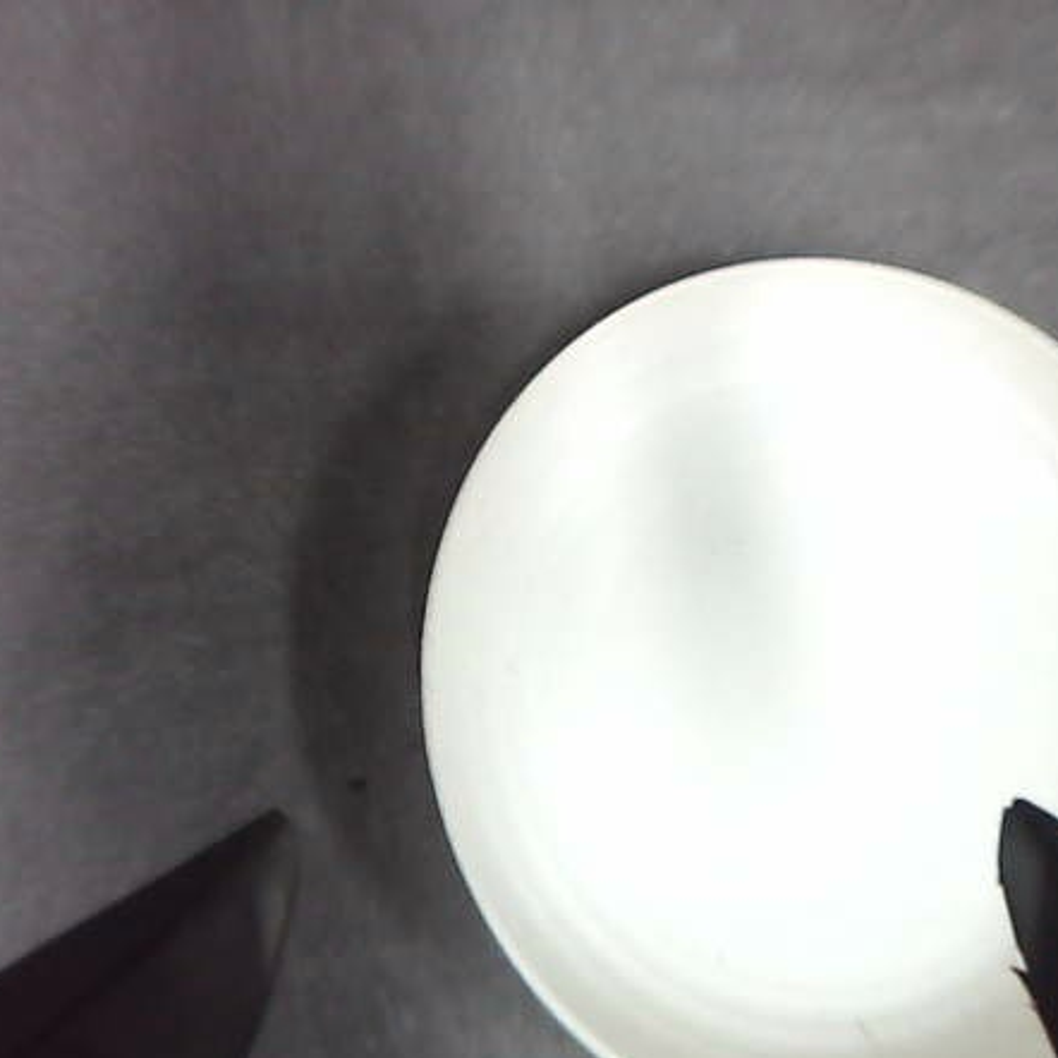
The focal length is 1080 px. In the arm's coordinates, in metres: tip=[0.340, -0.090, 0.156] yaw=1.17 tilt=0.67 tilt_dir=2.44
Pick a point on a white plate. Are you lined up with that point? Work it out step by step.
White plate: pixel (817, 573)
Going straight down, the gripper lands at: (535, 860)
Gap right in the image ≈ 0.072 m
Gap up in the image ≈ 0.071 m
Image right, in the arm's axes = (cos(yaw), sin(yaw)) = (cos(1.17), sin(1.17)) = (0.390, 0.921)
Image up, in the arm's axes = (-sin(yaw), cos(yaw)) = (-0.921, 0.390)
Move = gap right · image right + gap up · image up = 0.072 · (0.390, 0.921) + 0.071 · (-0.921, 0.390) = (-0.037, 0.094) m
Goal = tip + move = (0.340, -0.090) + (-0.037, 0.094) = (0.303, 0.004) m
Length of the move = √((-0.037)² + 0.094²) = 0.101 m
Lined up (within 0.02 m)? 0.101 ≥ 0.02, so no
